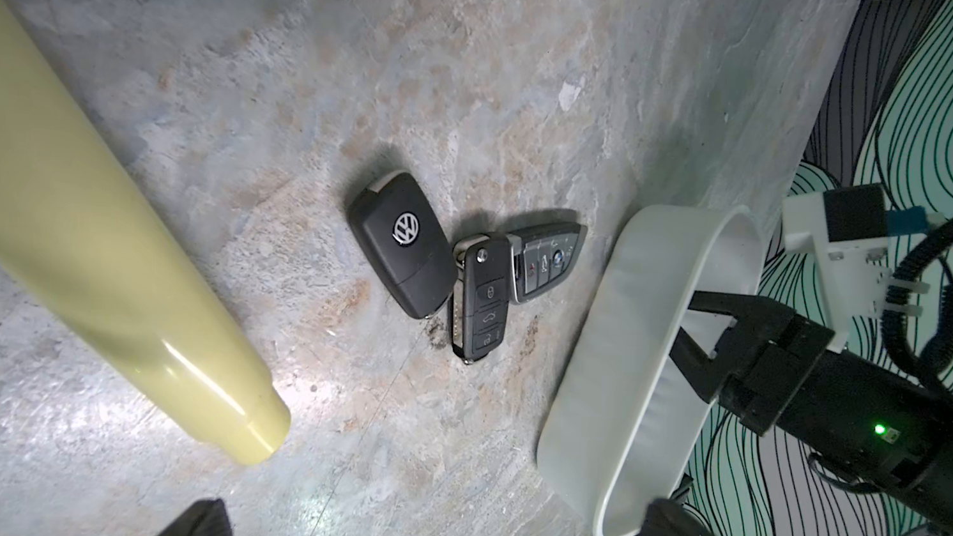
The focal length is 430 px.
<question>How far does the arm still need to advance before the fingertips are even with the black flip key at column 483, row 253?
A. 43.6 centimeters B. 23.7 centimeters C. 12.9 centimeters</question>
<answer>C</answer>
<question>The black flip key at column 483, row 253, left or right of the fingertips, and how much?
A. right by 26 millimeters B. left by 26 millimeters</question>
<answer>A</answer>
